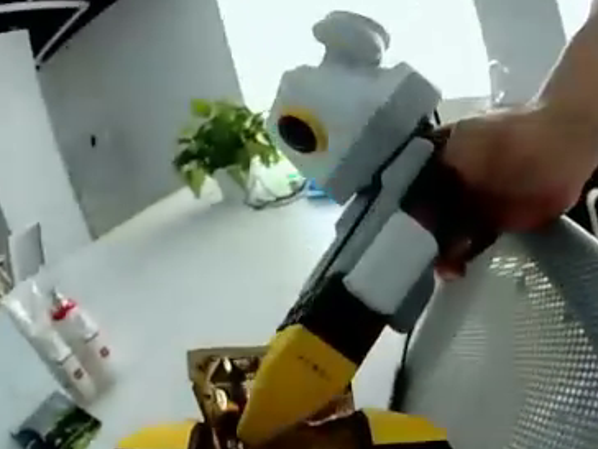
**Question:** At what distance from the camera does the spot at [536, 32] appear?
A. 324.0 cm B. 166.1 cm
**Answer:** B. 166.1 cm

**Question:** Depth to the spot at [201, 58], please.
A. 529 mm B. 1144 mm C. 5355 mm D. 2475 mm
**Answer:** D. 2475 mm

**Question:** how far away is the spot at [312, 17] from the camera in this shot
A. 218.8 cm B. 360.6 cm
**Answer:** A. 218.8 cm

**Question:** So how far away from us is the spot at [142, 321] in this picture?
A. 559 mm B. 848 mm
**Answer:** A. 559 mm

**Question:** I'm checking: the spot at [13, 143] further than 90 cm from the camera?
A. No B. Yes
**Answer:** B. Yes

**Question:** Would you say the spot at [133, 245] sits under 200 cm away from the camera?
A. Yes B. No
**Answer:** A. Yes

